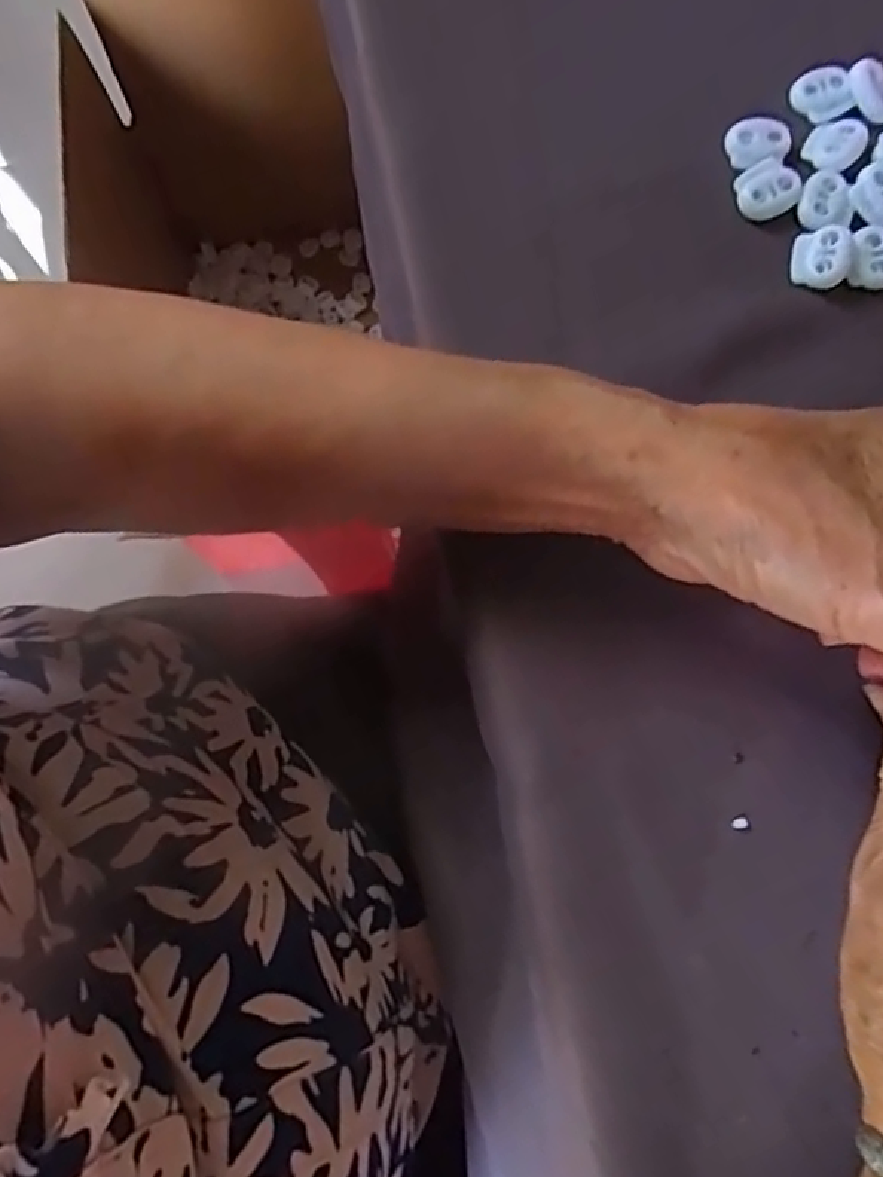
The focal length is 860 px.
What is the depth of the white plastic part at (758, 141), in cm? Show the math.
Endpoints: (723, 144), (792, 144)
Actual size ≈ 2.4 cm
Apparent size = 792 - 723 = 69 px
Depth = focal length × actual size / apparent size = 860 × 2.4 / 69 = 29.9 cm
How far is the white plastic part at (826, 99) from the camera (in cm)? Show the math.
Endpoints: (789, 103), (851, 88)
Actual size ≈ 2.3 cm
Apparent size = √((851 - 789)² + (103 - 88)²) = 64 px
Depth = focal length × actual size / apparent size = 860 × 2.3 / 64 = 30.9 cm
